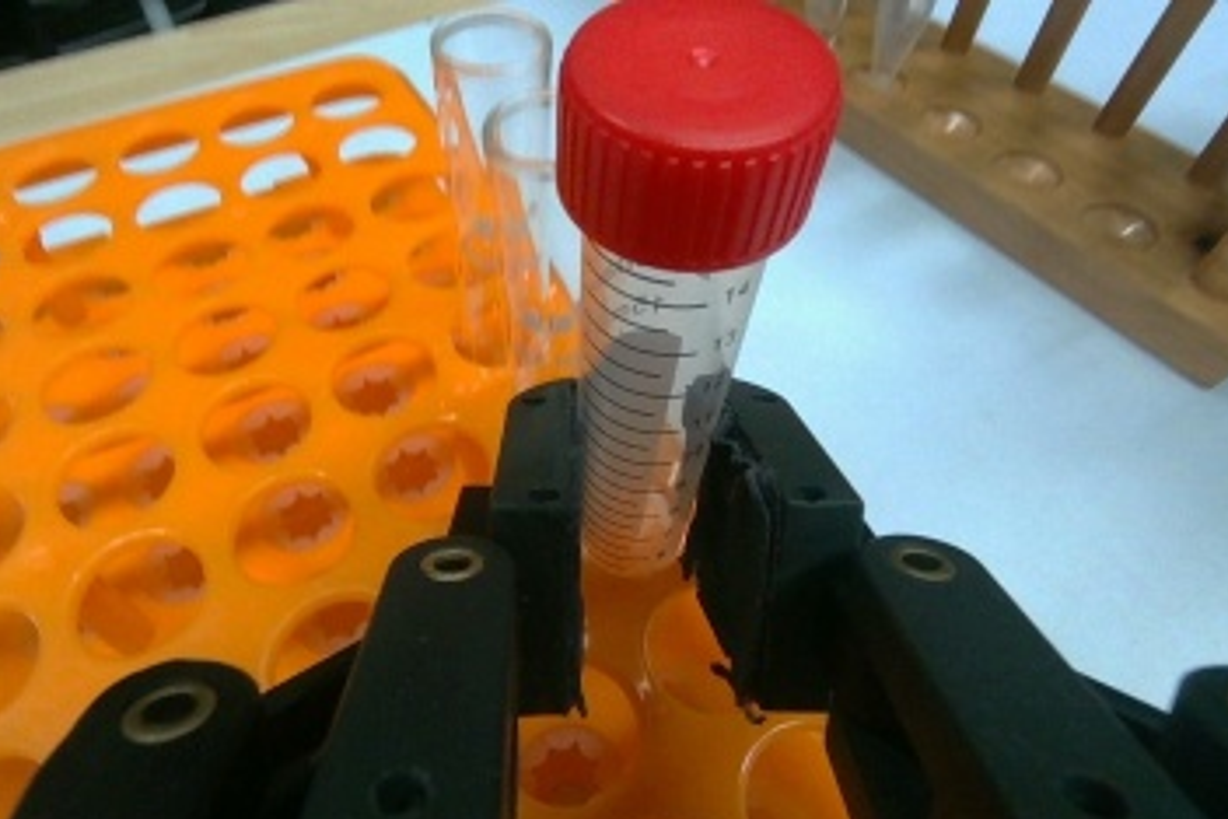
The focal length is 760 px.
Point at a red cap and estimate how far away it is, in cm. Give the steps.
Position in the image: (701, 96)
Opposite edges: (561, 134), (830, 134)
Size in the image = 830 - 561 = 269 px
Actual size: about 1.7 cm
Depth = focal length * actual size / size in the image = 760 * 1.7 / 269 = 4.8 cm
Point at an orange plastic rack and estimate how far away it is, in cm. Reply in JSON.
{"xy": [176, 411], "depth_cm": 12.8}
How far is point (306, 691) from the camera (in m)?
0.067
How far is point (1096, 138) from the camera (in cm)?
23.3
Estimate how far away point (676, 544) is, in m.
0.096
